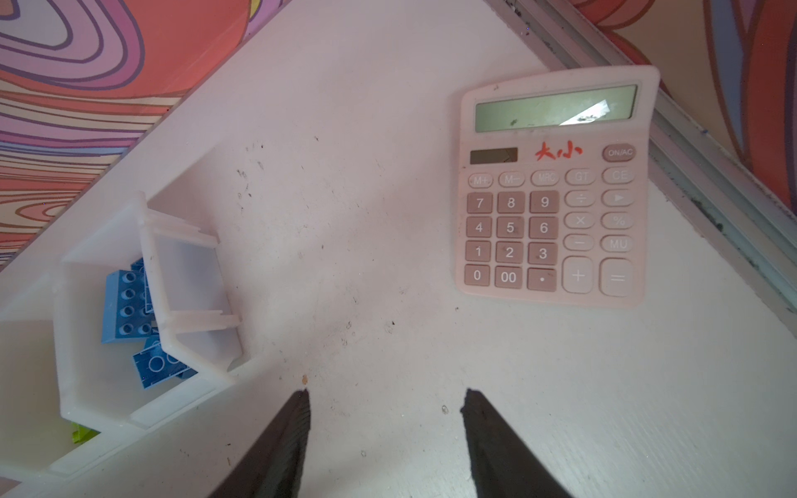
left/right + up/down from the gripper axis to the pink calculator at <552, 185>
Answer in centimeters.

right by 12.2 and up by 3.6

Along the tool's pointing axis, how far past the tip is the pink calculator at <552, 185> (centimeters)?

13.1

